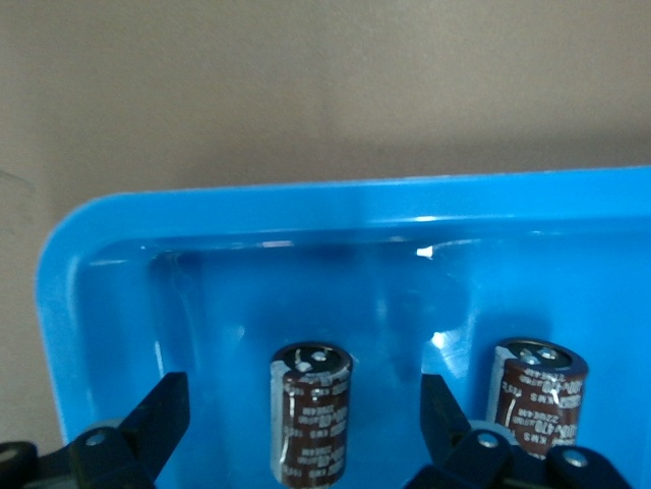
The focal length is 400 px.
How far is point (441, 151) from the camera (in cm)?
14.4
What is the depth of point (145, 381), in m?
0.159
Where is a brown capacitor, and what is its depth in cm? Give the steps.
Location: (310, 413)
Edge pixels: (270, 413), (348, 417)
Size in pixels = √((348 - 270)² + (417 - 413)²) = 78 px
Physical size ≈ 2.8 cm
Depth = focal length × physical size / size in pixels = 400 × 2.8 / 78 = 14.4 cm
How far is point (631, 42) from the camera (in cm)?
13.5
